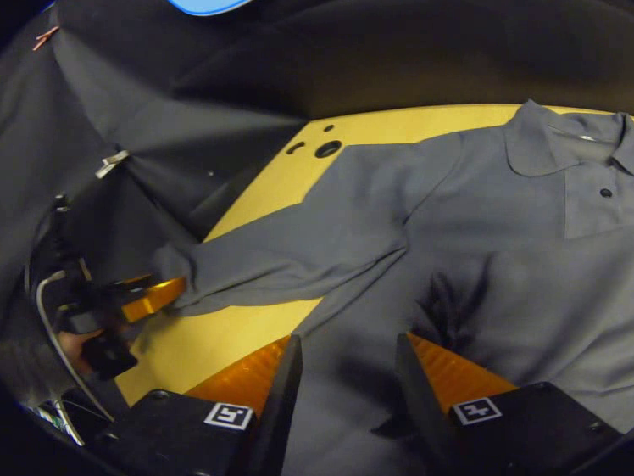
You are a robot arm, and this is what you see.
Q1. What's the range from the camera to the surface at (136, 234)? (Unit: inches) Leave out the unit.
A1. 24.4

Q2. In this image, which is closer: the surface at (309, 219) or the surface at (453, 362)?
A2. surface at (453, 362)

Q3. Tell me the distance from the viewpoint to the surface at (495, 132). (Unit: inches) Leave out the unit.
A3. 11.0

Q4. From this vantage point, how far off is the surface at (425, 134)? (Unit: inches) Leave out the unit.
A4. 13.9

Q5. Along the viewing direction, how far away is the surface at (425, 30)? (Unit: inches) Leave out the unit.
A5. 9.0

Q6. How far is the surface at (156, 355) from where the picture was taken? (Unit: inches) Leave out the unit.
A6. 14.0

Q7. I need the actual distance from the surface at (156, 355) to the surface at (453, 362), not the on-screen one. (Unit: inches) Leave out the unit.
A7. 17.5

Q8. What is the Euclidean distance between the surface at (136, 234) and the surface at (425, 30)? (Unit: inches) Leave out the unit.
A8. 31.3

